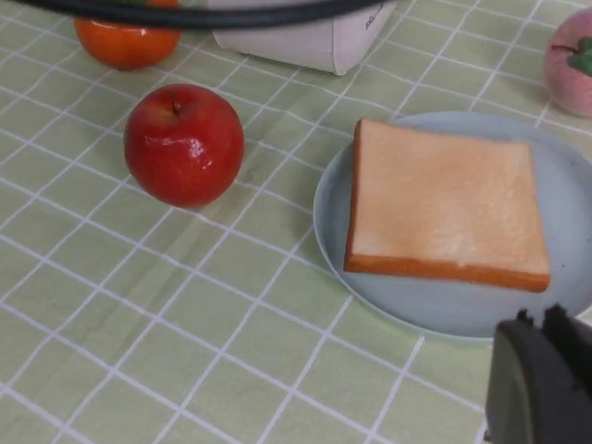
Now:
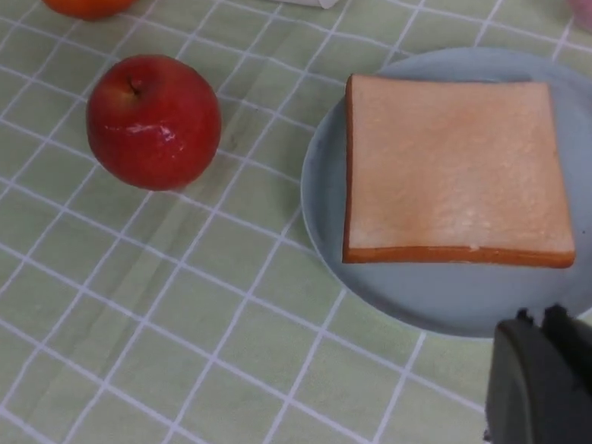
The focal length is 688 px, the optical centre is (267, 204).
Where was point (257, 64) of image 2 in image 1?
[274, 115]
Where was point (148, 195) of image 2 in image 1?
[168, 211]
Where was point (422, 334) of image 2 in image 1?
[419, 341]
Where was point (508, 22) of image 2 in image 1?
[495, 100]
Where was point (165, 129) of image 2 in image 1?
[198, 143]
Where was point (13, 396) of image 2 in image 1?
[20, 377]
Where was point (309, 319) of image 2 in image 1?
[315, 323]
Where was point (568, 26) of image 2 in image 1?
[546, 107]
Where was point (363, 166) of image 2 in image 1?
[372, 190]
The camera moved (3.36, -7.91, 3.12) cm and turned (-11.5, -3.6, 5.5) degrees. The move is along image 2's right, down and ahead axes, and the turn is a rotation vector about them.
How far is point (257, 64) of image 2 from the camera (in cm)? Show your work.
In image 1: (274, 115)
Lens distortion: small
Without the rotation = (274, 115) rotated by (11.5, 3.6, -5.5) degrees = (303, -34)
Parallax in y = -34 − 64 = -98 px
Pixels from centre = -34 − 204 = -238 px
Depth = (focal length × move down − pixels from centre × move ahead) / parallax = (688 × (-7.91) − (-238) × 3.12) / (-98) = (-5442.08 − (-742.56)) / (-98) = -4699.52 / (-98) = 48.0 cm
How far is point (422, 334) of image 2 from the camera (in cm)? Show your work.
In image 1: (419, 341)
Lens distortion: small
Without the rotation = (419, 341) rotated by (11.5, 3.6, -5.5) degrees = (468, 185)
Parallax in y = 185 − 334 = -149 px
Pixels from centre = 185 − 204 = -19 px
Depth = (focal length × move down − pixels from centre × move ahead) / parallax = (688 × (-7.91) − (-19) × 3.12) / (-149) = (-5442.08 − (-59.28)) / (-149) = -5382.8 / (-149) = 36.1 cm
